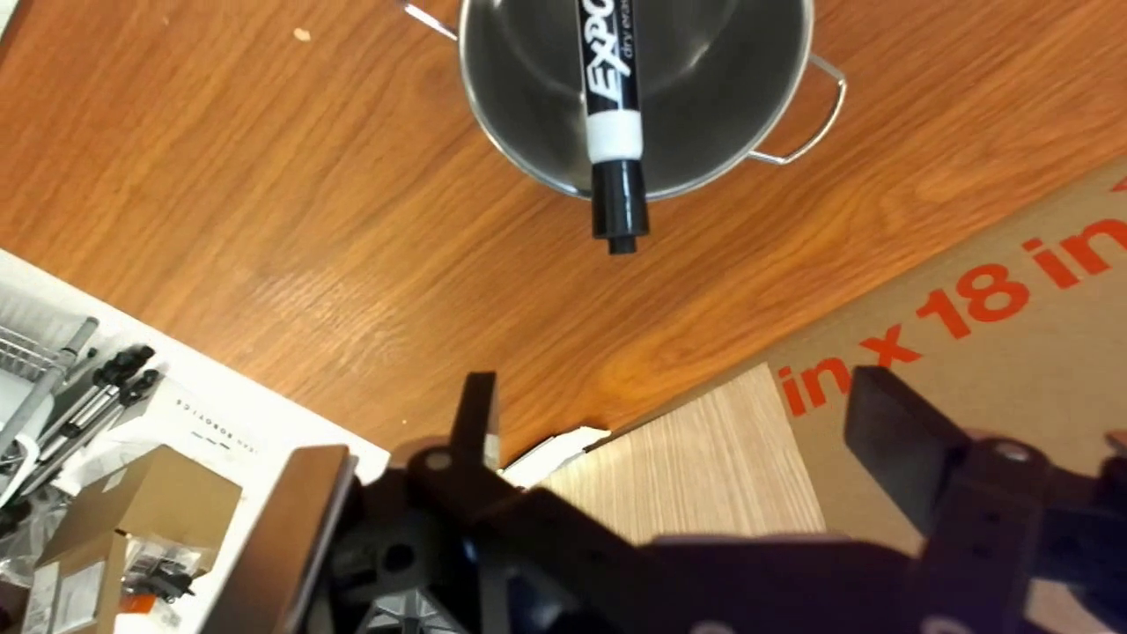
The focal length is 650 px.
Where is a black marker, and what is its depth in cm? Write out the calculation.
Pixel: (620, 221)
Opposite edges: (586, 127), (641, 124)
Apparent size = √((641 - 586)² + (127 - 124)²) = 55 px
True size ≈ 1.5 cm
Distance = focal length · true size / apparent size = 650 · 1.5 / 55 = 17.7 cm
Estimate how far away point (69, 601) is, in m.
1.26
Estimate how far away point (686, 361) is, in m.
0.35
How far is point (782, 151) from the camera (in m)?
0.27
